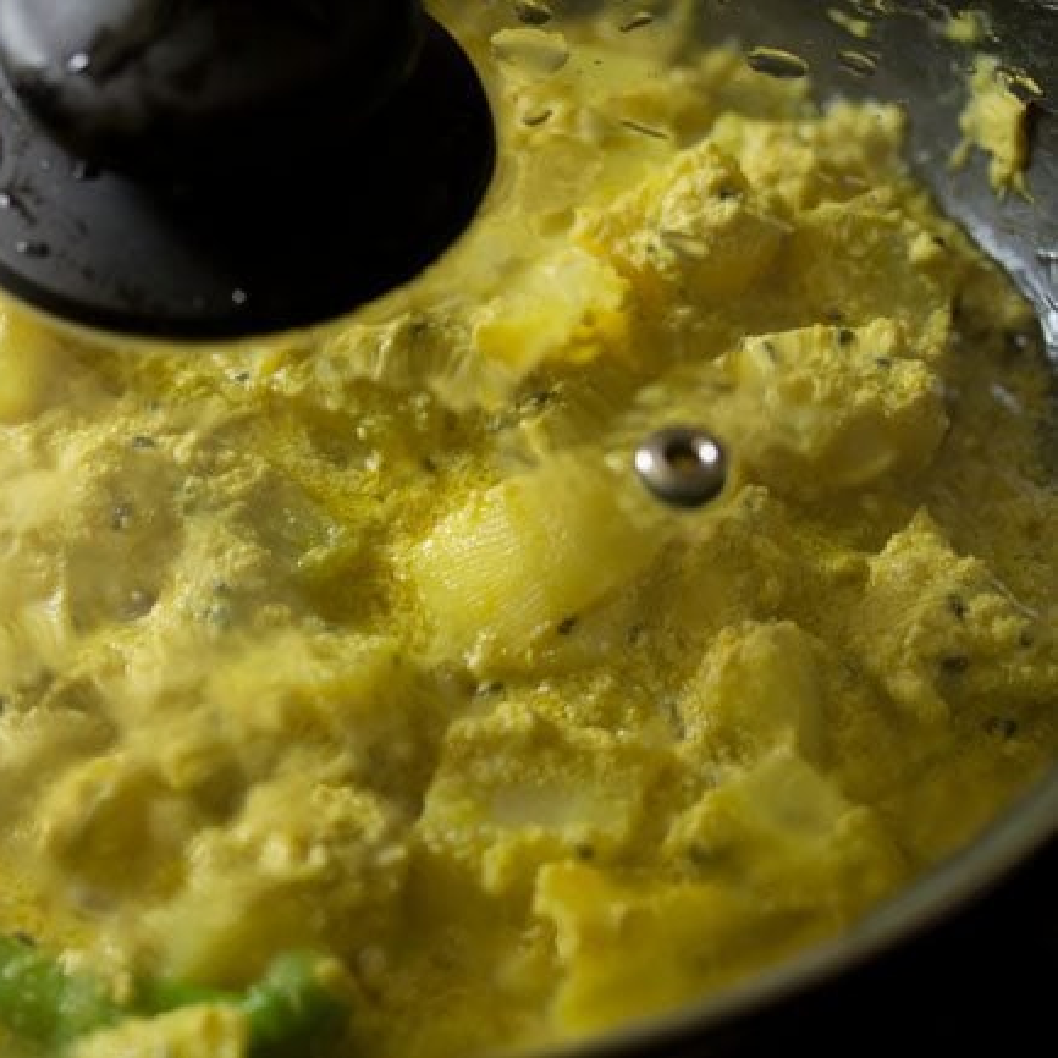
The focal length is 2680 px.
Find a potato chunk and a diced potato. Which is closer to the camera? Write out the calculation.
Potato chunk: at (529, 555), depth: about 31.4 cm
Diced potato: at (648, 941), depth: about 28.2 cm
Comparison: 28.2 < 31.4
Answer: diced potato
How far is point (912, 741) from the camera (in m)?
0.310
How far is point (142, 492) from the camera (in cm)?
32.0
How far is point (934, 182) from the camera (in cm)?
38.0
